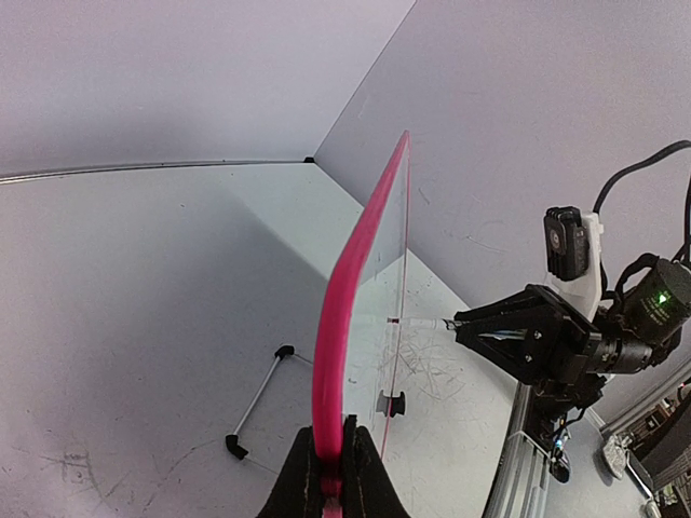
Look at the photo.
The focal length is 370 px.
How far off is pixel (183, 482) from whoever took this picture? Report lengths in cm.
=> Maybe 24.7 centimeters.
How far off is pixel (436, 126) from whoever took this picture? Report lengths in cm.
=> Maybe 79.0 centimeters.
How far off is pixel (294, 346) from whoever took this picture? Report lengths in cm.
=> Maybe 43.9 centimeters.
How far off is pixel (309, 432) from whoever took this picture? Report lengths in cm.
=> Maybe 8.5 centimeters.
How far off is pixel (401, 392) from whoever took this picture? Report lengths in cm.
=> Maybe 43.7 centimeters.
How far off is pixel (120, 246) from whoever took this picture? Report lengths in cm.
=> Maybe 40.0 centimeters.
